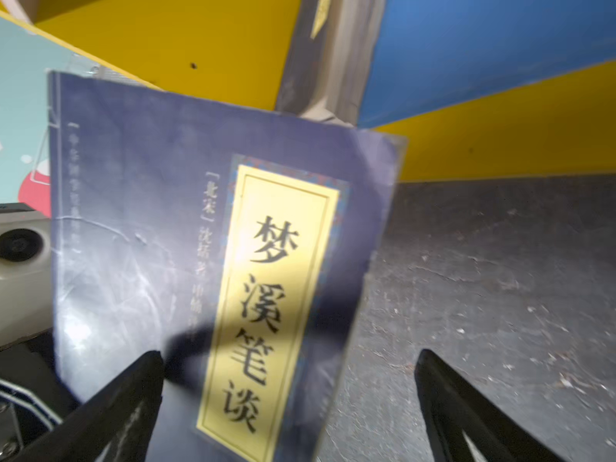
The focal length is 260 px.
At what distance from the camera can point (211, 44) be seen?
0.898ft

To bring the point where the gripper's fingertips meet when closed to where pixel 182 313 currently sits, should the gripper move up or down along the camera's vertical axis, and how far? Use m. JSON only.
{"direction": "up", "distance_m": 0.022}

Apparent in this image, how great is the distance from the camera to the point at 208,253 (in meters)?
0.077

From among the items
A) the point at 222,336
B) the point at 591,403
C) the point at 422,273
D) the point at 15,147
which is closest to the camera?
the point at 222,336

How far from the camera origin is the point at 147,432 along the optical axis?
0.082 meters

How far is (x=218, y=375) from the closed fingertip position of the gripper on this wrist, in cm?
2.6

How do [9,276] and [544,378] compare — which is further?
[544,378]

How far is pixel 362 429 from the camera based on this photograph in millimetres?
319

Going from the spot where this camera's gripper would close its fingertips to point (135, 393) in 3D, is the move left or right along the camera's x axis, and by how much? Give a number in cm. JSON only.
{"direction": "left", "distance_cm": 4.5}

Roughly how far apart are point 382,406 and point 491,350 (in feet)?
0.440

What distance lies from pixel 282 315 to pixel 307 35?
0.277m

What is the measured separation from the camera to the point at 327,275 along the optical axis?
0.225ft

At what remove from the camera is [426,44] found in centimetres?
18.3

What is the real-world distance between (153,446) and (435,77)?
0.773ft

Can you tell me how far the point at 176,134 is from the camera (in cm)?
7.2

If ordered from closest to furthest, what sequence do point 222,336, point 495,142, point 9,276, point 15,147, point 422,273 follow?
1. point 222,336
2. point 9,276
3. point 495,142
4. point 422,273
5. point 15,147

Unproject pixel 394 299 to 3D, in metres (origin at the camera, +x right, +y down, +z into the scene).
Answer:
(0.103, 0.077, 0.324)

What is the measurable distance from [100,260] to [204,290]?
0.047 meters

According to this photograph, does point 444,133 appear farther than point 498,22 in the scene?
Yes

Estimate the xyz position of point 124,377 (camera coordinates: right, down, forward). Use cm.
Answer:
(-5.4, 4.0, 7.3)

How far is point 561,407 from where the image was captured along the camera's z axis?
0.660 ft

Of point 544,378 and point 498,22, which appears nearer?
point 498,22

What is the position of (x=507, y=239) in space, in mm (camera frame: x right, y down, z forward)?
(179, 7, 248)

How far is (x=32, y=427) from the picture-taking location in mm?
125

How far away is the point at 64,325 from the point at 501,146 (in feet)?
1.143

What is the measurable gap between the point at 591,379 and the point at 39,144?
0.829 meters

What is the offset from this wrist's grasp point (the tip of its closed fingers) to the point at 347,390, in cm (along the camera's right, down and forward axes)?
(5.7, 14.6, 25.1)
